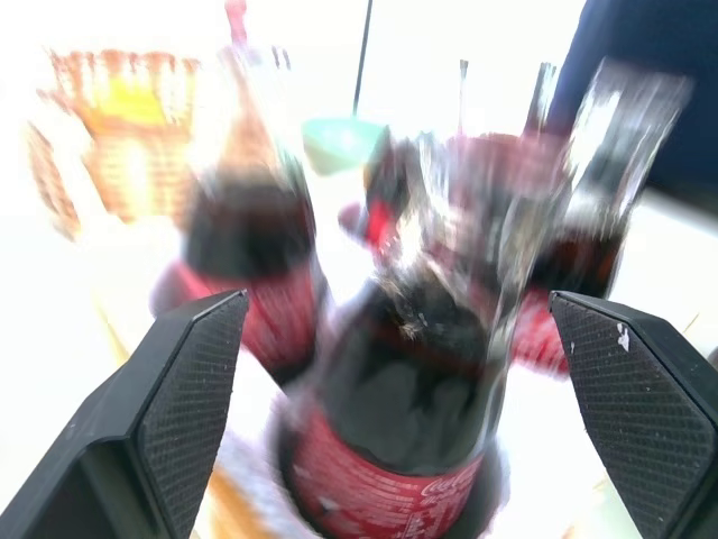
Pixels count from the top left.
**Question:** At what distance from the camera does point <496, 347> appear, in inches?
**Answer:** approximately 4 inches

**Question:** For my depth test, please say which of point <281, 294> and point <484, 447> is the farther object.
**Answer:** point <281, 294>

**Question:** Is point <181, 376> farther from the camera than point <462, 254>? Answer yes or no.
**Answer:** no

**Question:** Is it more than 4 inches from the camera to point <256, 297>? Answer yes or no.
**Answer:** yes

